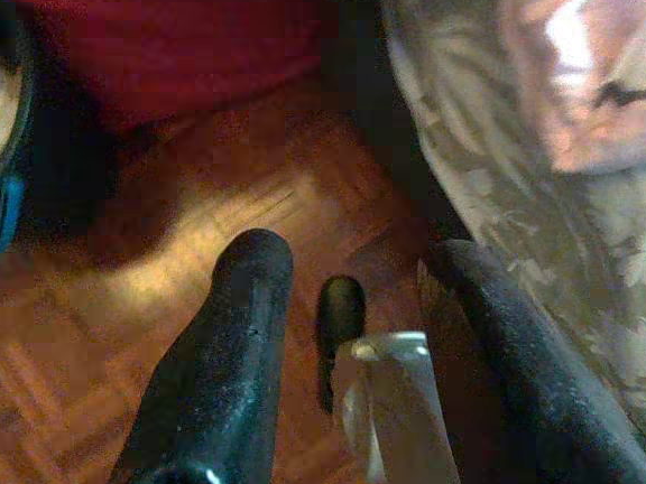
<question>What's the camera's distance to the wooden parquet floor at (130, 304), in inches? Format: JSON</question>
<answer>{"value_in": 26.1}</answer>
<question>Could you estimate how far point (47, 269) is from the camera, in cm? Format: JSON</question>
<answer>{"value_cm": 66.3}</answer>
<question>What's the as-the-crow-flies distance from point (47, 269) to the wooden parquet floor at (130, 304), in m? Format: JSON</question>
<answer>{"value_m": 0.134}</answer>
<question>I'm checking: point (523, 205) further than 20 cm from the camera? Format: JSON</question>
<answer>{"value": true}</answer>
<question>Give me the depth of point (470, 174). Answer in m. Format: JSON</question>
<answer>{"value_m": 0.444}</answer>
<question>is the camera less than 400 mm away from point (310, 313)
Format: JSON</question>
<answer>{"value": false}</answer>
